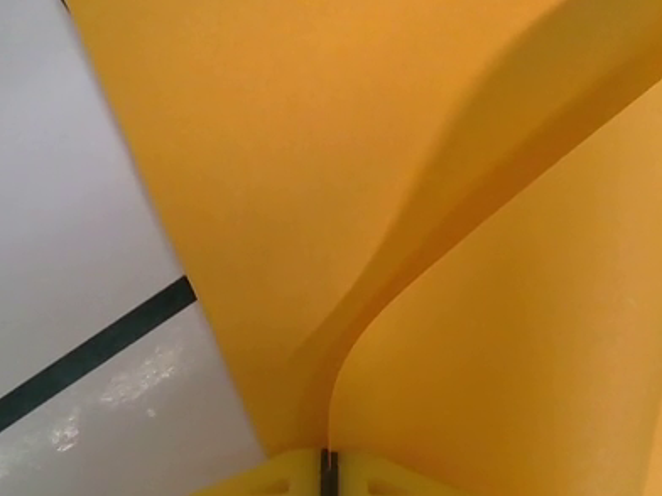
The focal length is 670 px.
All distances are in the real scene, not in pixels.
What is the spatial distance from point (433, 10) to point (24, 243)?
0.225 feet

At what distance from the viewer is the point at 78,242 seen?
0.310 feet

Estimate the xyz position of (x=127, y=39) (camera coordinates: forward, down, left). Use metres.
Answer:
(0.095, -0.030, 0.029)

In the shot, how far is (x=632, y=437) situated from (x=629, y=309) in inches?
0.77

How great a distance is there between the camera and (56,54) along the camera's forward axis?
94mm

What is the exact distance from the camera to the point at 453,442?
99mm

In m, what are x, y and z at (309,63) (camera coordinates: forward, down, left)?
(0.098, -0.027, 0.003)

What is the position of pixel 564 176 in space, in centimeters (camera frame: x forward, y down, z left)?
(10.1, -1.1, -3.5)

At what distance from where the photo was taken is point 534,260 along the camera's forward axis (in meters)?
0.101

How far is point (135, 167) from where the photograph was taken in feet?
0.313

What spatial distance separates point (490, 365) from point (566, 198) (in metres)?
0.028

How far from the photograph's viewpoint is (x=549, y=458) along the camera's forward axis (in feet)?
0.330

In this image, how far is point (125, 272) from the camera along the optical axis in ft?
0.312

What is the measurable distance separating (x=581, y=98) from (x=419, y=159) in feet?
0.089

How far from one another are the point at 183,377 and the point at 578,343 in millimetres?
59

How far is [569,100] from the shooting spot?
0.102m

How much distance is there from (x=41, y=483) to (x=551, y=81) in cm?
9.5

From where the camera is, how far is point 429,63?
10.0 cm
